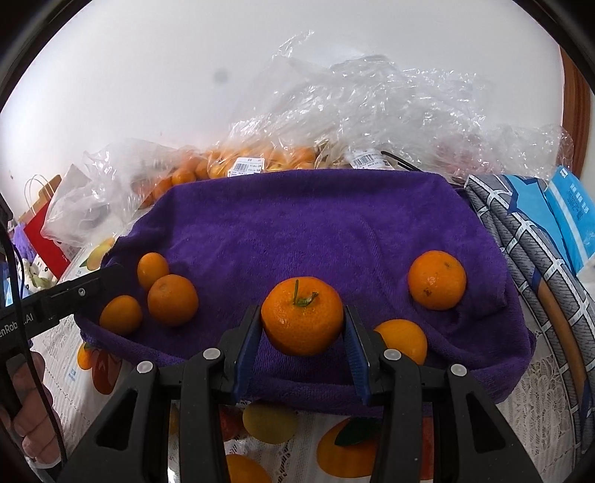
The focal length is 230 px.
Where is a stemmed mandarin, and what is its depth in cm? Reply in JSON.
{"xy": [302, 321], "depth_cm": 9.8}
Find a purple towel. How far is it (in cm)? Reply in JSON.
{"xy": [298, 230], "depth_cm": 21.1}
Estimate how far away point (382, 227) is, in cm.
20.0
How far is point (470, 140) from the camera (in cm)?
23.7
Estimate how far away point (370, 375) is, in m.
0.07
